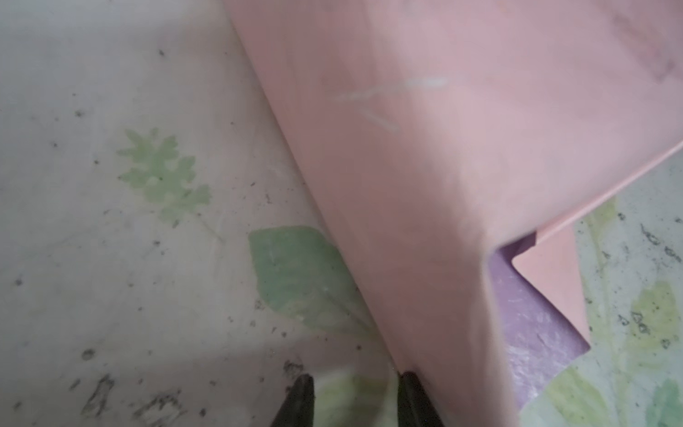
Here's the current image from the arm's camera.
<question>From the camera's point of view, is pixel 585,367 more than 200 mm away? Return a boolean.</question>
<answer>false</answer>
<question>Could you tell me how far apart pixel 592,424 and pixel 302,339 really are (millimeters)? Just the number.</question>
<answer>127</answer>
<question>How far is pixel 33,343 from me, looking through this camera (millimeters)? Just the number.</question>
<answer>87</answer>
